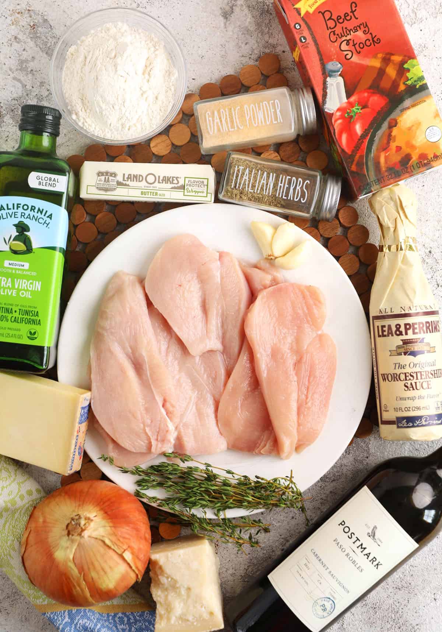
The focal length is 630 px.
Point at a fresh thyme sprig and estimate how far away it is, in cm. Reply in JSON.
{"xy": [214, 495], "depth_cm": 54.0}
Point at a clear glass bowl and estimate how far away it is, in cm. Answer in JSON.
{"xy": [132, 21], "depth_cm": 56.2}
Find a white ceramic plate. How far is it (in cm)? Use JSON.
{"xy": [243, 246], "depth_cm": 56.6}
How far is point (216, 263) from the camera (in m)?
0.547
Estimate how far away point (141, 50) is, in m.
0.535
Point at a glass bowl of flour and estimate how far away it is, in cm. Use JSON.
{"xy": [118, 76], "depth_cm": 52.1}
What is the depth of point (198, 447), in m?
0.550
